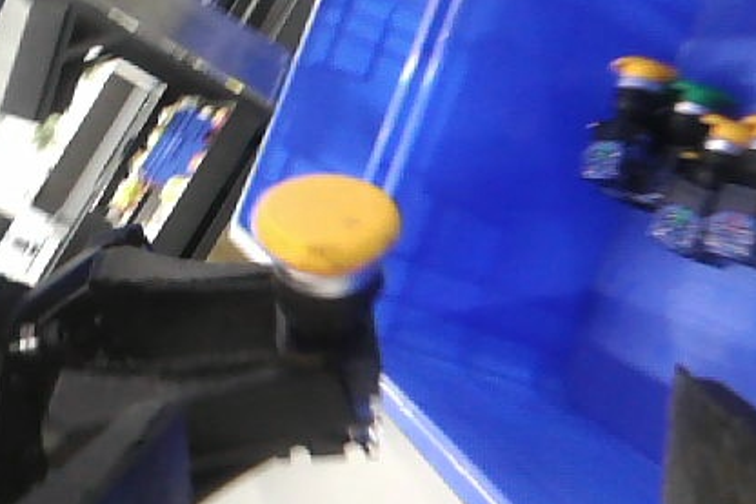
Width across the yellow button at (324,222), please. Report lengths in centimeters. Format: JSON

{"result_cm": 3.7}

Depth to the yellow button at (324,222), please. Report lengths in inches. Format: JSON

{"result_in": 8.9}

